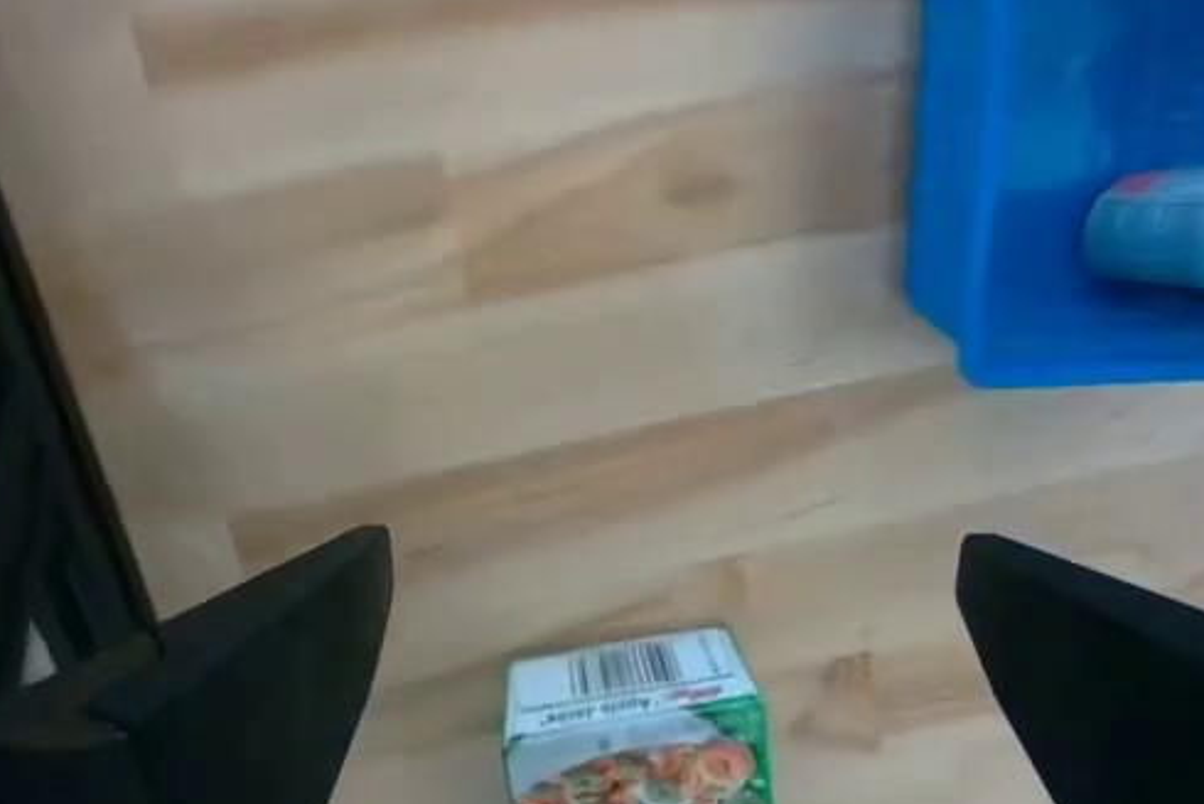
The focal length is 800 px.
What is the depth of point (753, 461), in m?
0.25
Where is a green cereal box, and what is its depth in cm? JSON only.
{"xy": [635, 748], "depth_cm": 22.1}
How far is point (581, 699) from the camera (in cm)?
22.6
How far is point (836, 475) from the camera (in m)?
0.25
